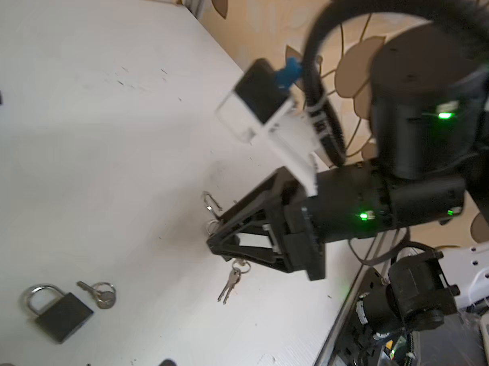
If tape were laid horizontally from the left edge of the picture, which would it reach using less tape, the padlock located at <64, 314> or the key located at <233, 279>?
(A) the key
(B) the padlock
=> (B)
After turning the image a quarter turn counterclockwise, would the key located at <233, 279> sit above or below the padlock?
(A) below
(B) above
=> (B)
